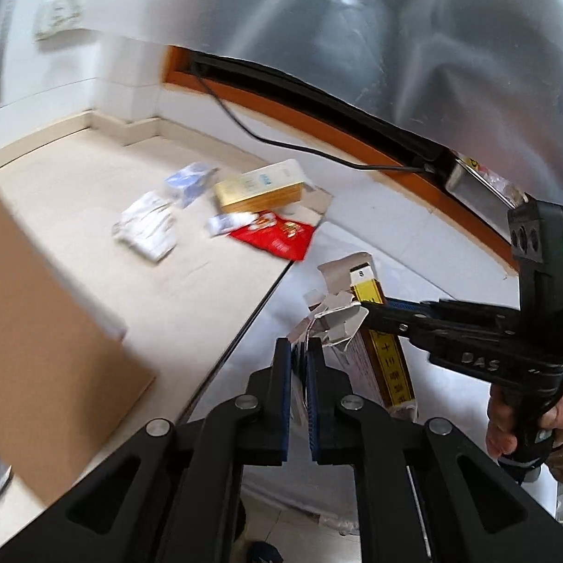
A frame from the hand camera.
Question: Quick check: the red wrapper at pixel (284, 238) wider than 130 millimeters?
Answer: no

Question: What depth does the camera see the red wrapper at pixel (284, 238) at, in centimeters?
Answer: ~36.5 centimeters

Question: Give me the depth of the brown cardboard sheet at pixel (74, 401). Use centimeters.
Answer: ~15.4 centimeters

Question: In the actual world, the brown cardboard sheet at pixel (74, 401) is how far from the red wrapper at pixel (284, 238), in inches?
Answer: ~11.7 inches

